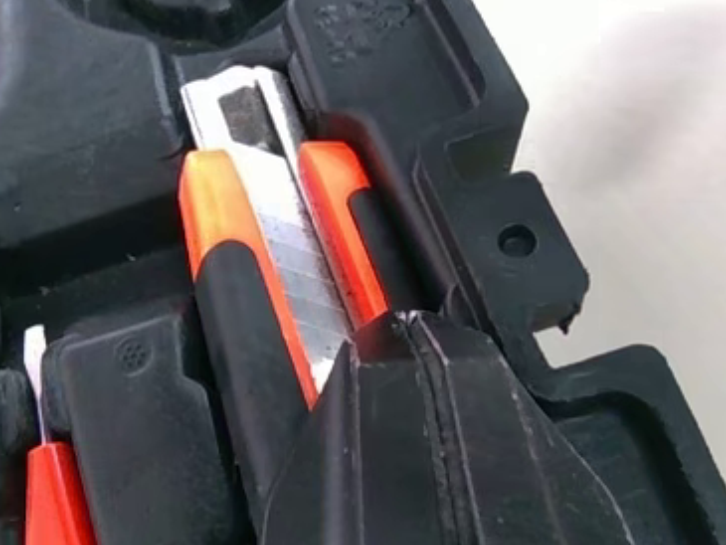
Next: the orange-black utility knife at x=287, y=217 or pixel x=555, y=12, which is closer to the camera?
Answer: orange-black utility knife at x=287, y=217
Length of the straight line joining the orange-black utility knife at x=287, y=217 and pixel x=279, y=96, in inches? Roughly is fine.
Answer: 1
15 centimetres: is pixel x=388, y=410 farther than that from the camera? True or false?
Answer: false
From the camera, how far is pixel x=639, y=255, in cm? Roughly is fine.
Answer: 13
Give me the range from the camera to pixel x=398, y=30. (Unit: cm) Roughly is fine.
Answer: 13
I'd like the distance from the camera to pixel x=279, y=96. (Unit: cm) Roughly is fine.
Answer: 13
